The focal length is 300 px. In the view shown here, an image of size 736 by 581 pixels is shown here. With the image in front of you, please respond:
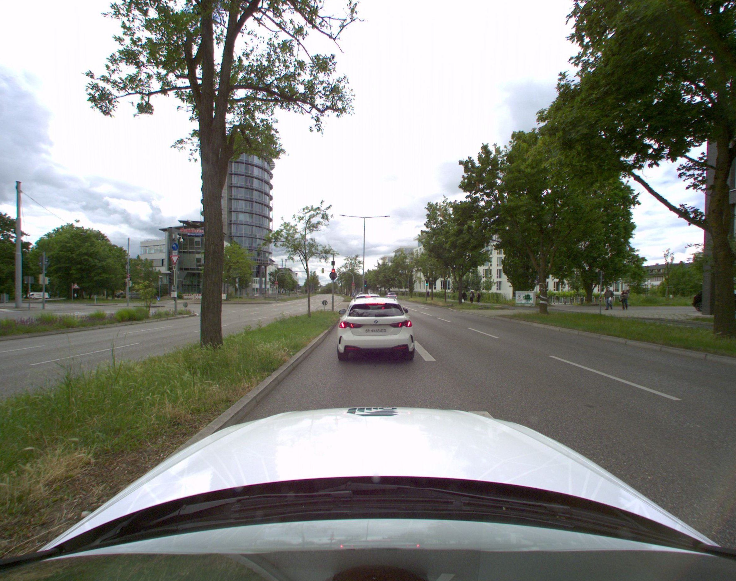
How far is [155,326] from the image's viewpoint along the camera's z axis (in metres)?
16.4

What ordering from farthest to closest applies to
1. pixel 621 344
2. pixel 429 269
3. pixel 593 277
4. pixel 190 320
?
pixel 429 269 > pixel 593 277 > pixel 190 320 > pixel 621 344

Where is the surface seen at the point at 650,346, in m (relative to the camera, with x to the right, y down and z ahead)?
(7.46, 1.45, 7.96)

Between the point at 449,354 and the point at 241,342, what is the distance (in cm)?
531

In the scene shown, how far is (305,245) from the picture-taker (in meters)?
14.7

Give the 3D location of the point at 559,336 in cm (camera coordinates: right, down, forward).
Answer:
(652, 156, 1032)

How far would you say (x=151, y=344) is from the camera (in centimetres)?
970

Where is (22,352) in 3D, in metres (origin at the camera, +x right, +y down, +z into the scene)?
(-9.93, 1.77, 8.68)

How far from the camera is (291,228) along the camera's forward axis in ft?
52.6

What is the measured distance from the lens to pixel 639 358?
22.2ft

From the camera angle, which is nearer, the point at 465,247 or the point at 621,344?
the point at 621,344

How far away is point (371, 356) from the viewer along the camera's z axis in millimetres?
6559

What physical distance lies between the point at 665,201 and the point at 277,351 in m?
12.0

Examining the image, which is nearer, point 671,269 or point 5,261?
point 671,269

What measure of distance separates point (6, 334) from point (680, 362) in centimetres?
2124

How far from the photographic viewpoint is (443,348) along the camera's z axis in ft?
27.3

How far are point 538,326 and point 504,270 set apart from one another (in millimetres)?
21242

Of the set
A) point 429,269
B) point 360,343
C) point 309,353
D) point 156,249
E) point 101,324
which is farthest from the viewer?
point 156,249

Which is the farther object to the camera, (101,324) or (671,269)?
(671,269)

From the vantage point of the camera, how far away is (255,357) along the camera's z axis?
6.20 m

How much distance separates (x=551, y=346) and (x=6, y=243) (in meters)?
91.6

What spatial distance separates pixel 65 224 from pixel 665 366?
73.9 m

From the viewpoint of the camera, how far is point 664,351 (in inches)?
293
